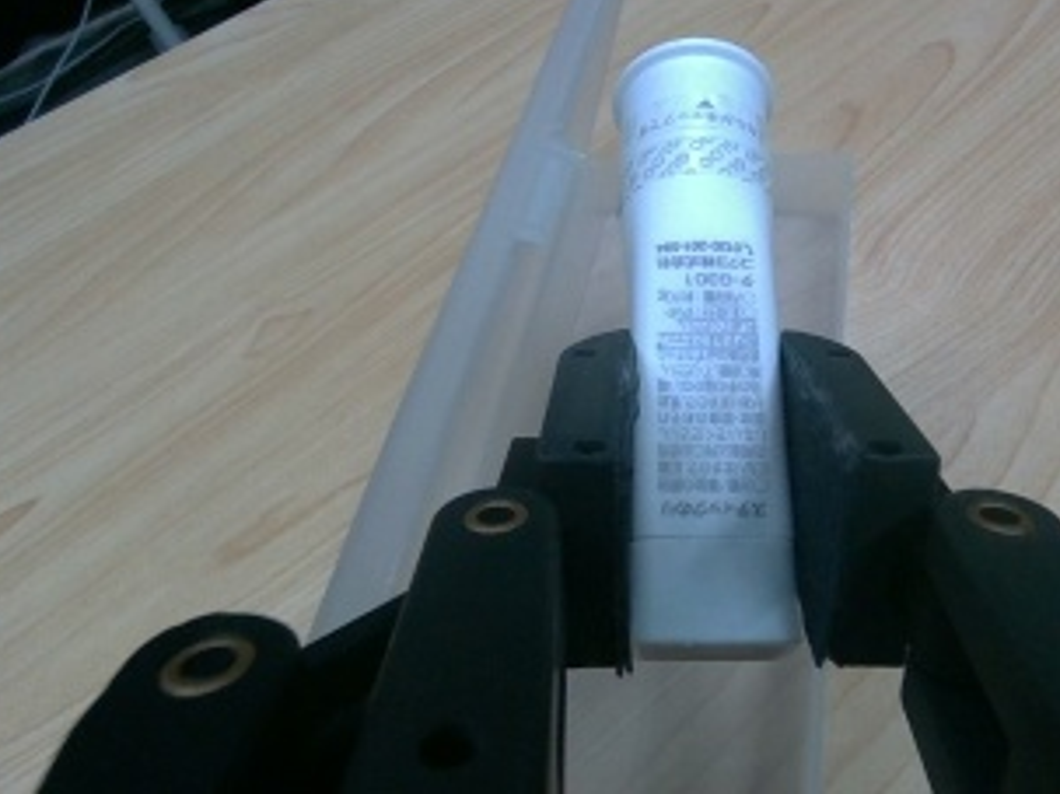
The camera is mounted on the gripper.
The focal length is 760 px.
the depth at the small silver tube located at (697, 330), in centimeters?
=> Around 10.0 cm.
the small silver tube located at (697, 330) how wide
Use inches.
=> Around 0.7 in.
